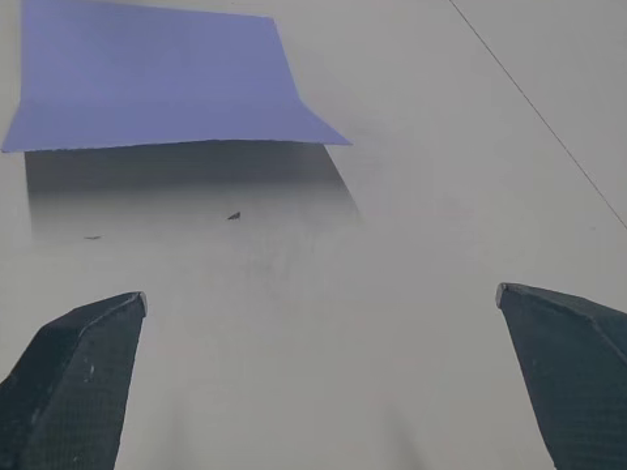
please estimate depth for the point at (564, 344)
about 8.2 cm
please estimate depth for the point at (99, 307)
about 8.5 cm
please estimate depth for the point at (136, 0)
about 25.6 cm
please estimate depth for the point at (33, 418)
about 5.8 cm
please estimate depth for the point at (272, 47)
about 25.9 cm
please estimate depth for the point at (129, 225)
about 18.3 cm
